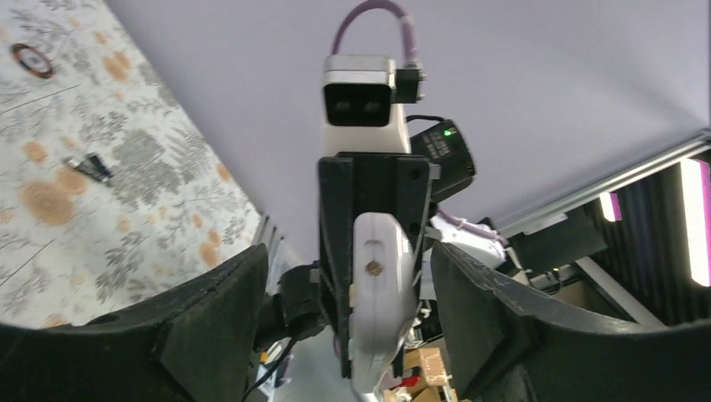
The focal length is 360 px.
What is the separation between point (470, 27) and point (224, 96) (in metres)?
0.474

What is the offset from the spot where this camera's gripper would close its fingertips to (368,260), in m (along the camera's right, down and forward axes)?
(0.006, -0.001, -0.030)

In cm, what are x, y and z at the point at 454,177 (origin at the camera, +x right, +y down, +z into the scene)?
(8.4, -2.3, 30.8)

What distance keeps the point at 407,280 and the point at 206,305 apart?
65 millimetres

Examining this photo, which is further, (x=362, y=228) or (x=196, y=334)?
(x=362, y=228)

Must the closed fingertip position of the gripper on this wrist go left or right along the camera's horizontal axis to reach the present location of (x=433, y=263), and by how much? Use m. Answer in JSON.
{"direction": "right", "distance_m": 0.031}

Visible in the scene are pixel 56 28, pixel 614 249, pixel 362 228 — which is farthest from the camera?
pixel 614 249

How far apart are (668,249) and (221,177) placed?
3859 mm

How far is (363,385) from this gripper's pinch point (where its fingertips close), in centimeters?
6.5

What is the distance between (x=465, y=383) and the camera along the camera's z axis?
0.100 m

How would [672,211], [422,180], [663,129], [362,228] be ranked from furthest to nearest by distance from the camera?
[672,211] > [663,129] > [422,180] > [362,228]

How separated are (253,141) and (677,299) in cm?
402.5

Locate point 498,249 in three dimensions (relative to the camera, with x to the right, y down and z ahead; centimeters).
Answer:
(19.9, 6.4, 50.5)

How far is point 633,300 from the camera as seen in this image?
343.2cm

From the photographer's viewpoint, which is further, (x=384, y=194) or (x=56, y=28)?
(x=56, y=28)

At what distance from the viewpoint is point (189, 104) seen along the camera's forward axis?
67.9cm

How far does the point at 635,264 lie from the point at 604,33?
3.539 m

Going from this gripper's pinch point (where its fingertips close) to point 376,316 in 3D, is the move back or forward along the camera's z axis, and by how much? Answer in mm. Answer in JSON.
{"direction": "back", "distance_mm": 33}

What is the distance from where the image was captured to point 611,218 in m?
3.542

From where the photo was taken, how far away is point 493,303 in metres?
0.084

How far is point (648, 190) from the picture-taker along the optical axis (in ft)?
10.317

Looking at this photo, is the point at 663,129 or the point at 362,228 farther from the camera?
the point at 663,129

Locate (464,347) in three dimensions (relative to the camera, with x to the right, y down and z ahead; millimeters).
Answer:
(30, 40, 100)

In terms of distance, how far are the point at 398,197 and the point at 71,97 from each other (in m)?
0.432

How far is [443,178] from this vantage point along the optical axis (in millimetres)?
307

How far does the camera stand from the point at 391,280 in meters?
0.118

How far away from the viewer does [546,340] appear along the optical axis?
0.198ft
